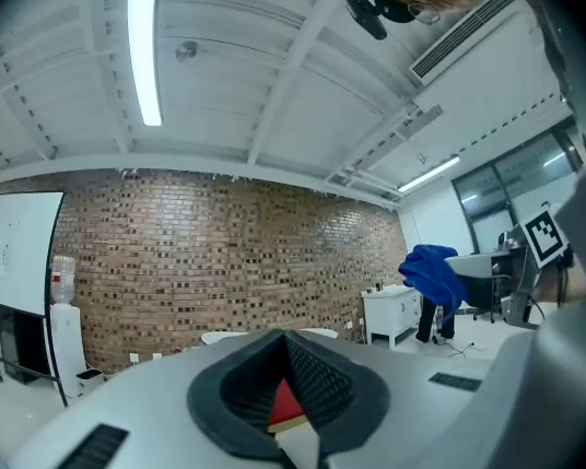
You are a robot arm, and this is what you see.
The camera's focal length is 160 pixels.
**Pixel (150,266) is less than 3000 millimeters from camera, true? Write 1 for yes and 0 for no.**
1

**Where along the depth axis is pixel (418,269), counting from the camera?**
27.8 centimeters

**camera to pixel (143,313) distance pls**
149.1 centimeters

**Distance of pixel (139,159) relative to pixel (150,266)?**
184.4 centimeters

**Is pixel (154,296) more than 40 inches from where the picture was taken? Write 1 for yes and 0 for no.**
1

